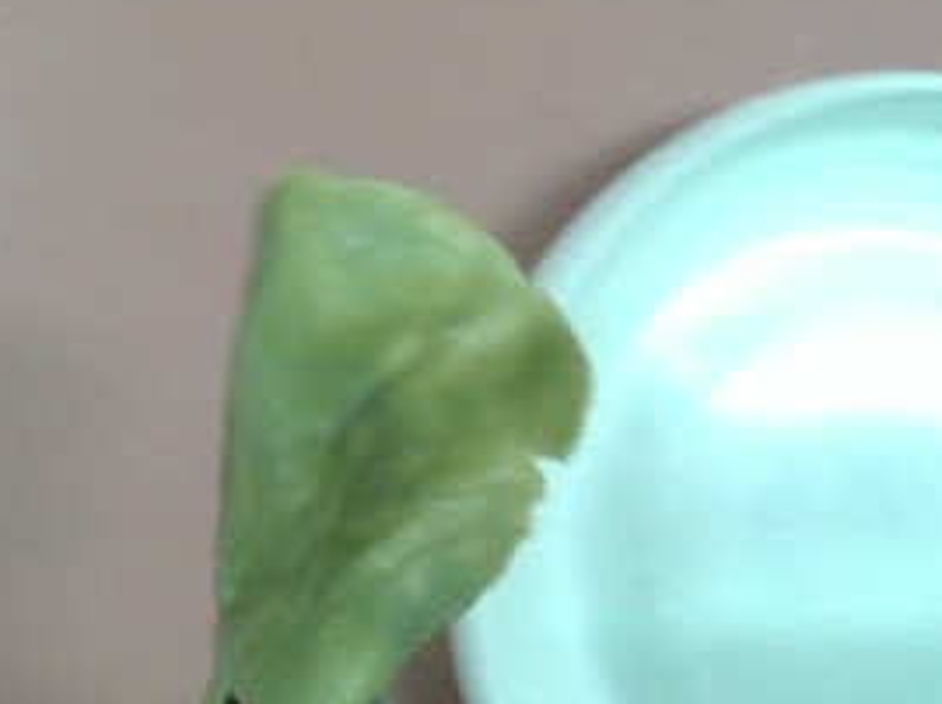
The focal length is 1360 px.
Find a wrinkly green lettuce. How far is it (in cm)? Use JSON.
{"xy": [411, 383], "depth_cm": 14.4}
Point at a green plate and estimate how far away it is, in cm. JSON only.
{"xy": [922, 635], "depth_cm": 28.9}
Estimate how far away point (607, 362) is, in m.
0.28
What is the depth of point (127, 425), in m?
0.28
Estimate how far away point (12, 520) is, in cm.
27.4
